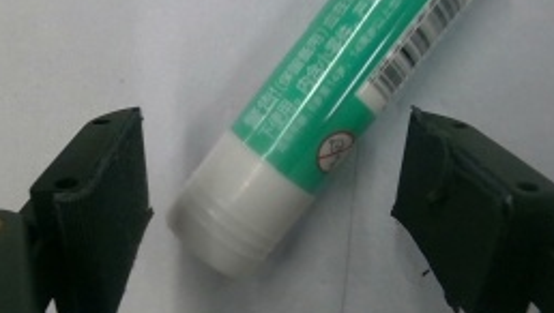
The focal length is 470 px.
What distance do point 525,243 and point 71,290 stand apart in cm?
7.6

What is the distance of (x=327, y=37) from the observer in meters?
0.098

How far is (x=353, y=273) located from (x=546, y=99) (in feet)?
0.204

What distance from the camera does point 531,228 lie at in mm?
76

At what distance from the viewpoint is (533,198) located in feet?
0.244

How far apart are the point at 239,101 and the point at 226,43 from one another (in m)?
0.015

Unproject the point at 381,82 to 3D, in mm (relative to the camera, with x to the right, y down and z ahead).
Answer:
(21, -15, 98)

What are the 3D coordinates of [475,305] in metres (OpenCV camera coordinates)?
(0.034, 0.026, 0.082)

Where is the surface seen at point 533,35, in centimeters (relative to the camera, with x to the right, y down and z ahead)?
(6.0, -2.8, 11.6)

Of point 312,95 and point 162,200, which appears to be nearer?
point 312,95

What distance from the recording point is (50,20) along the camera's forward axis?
0.125m

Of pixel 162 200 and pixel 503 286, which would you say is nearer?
pixel 503 286

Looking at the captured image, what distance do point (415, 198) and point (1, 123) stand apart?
0.111 meters

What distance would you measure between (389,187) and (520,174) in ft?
0.136

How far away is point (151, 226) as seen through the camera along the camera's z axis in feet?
0.407

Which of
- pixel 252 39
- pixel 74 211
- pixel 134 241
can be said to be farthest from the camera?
pixel 252 39

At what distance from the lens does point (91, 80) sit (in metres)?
0.124

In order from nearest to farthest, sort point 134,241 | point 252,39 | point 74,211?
point 74,211, point 134,241, point 252,39

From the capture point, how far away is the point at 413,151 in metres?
0.103

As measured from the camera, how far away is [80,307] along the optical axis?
0.079 metres

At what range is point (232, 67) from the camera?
4.79 inches

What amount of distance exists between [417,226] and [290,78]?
0.136ft
